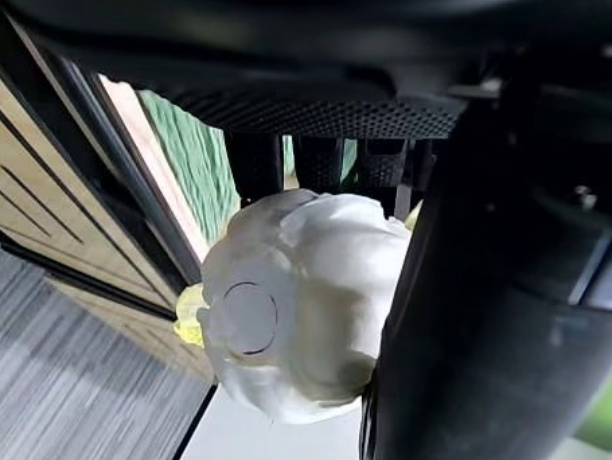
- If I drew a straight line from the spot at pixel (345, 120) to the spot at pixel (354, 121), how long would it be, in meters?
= 0.002
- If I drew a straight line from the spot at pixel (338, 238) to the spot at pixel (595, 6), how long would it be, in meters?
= 0.076
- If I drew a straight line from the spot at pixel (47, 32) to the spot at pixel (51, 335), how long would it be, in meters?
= 1.381
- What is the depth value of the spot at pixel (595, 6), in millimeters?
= 40
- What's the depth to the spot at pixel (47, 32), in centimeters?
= 5.9
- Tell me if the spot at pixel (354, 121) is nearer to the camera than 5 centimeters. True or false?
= False
